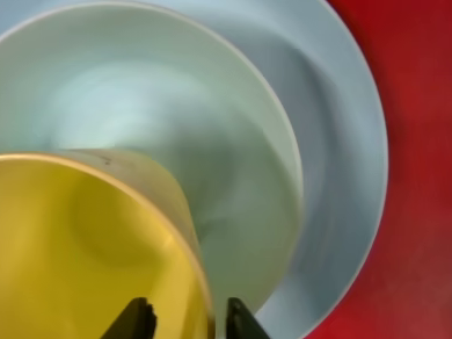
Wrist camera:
In the eye-in-hand camera, how far vertically is the light blue plate @ (264,9) from the gripper's approach line?
A) down 0.069 m
B) up 0.069 m
Answer: B
Can you confirm the light blue plate @ (264,9) lies to the right of the end effector?
A) Yes
B) No
Answer: A
Need depth of the light blue plate @ (264,9) from the camera.
A) 0.150 m
B) 0.234 m
Answer: A
